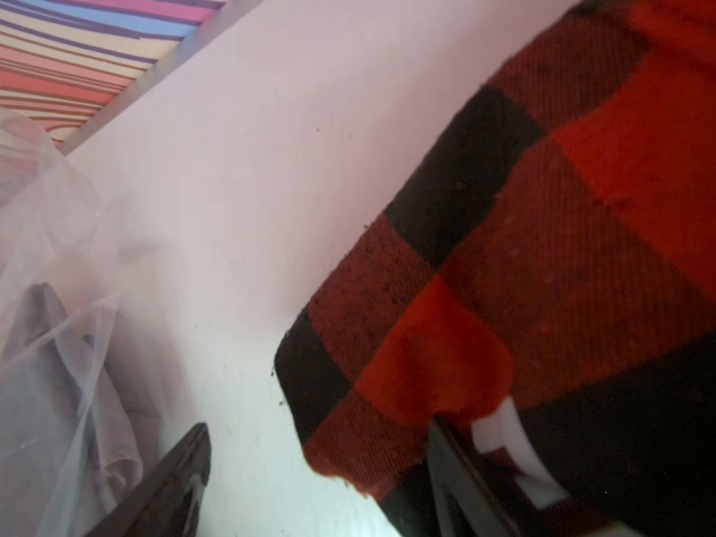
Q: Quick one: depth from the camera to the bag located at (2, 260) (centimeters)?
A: Maybe 27 centimeters.
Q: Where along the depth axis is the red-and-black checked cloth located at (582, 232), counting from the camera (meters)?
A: Somewhere near 0.07 meters.
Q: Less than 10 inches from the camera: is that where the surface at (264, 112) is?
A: Yes
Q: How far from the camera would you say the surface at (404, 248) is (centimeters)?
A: Looks like 9 centimeters.
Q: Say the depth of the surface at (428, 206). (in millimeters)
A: I'd say 90 millimeters.
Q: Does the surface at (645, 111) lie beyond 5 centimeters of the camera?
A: Yes
